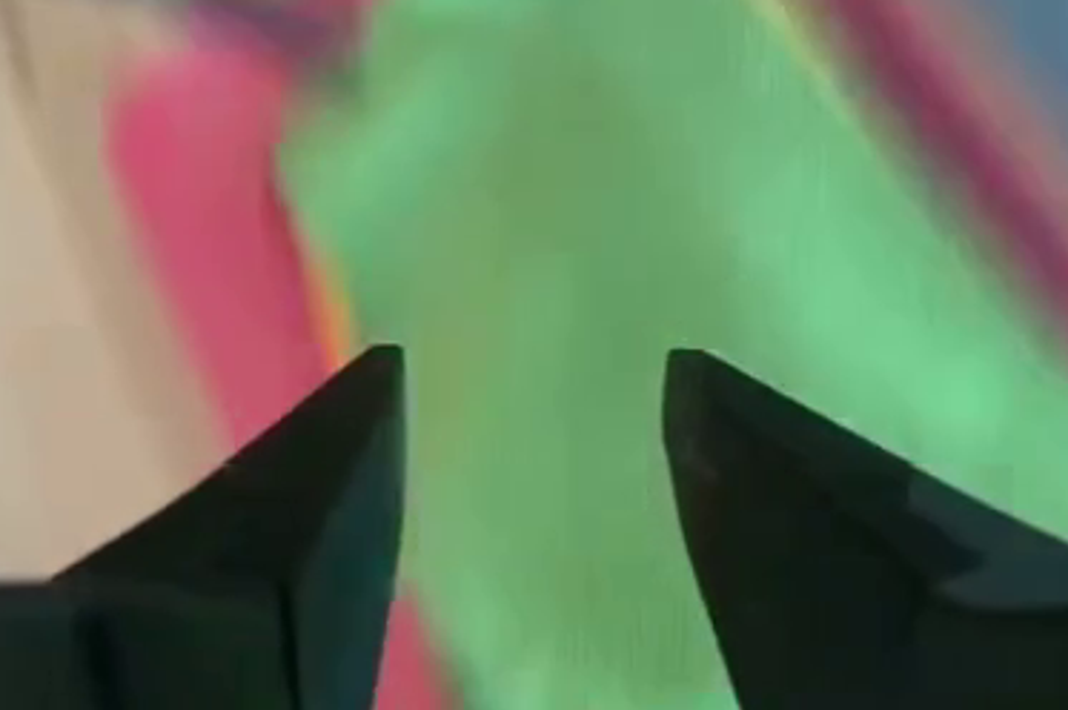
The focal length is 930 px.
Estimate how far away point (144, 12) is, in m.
0.33
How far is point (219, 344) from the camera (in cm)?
30.0
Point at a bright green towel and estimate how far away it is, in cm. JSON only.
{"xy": [599, 190], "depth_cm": 20.1}
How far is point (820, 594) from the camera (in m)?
0.07
